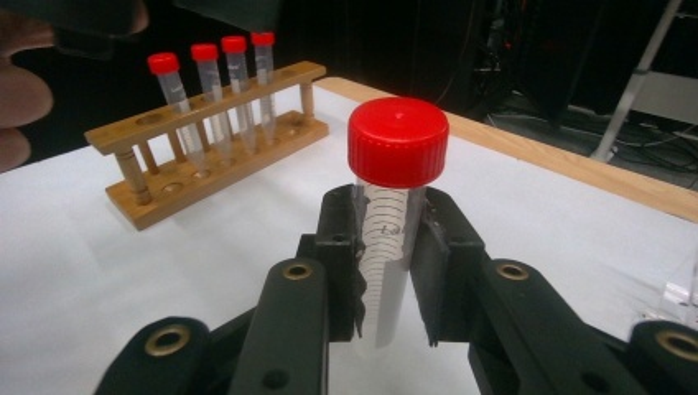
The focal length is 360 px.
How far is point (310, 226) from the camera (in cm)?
31.6
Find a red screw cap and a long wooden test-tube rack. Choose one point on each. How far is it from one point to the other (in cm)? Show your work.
Red screw cap: pixel (204, 51), depth ~ 30.7 cm
Long wooden test-tube rack: pixel (155, 191), depth ~ 33.6 cm
Gap in the image plane ~ 13.4 cm
Depth gap = 33.6 - 30.7 = 2.9 cm
Straight-line distance = sqrt(gap in the image plane**2 + depth gap**2) = sqrt(13.4**2 + 2.9**2) = 13.7 cm
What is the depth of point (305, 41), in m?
1.487
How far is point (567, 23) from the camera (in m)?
1.451
